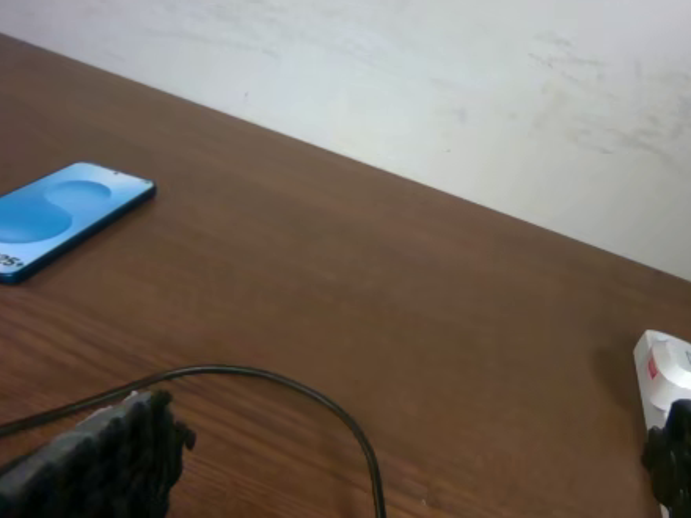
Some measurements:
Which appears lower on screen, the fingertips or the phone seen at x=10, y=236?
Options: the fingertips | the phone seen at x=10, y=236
the fingertips

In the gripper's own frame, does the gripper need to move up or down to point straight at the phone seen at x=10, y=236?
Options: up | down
down

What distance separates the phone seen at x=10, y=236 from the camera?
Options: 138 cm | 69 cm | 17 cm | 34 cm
34 cm

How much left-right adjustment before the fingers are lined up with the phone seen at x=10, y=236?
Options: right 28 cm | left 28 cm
left 28 cm

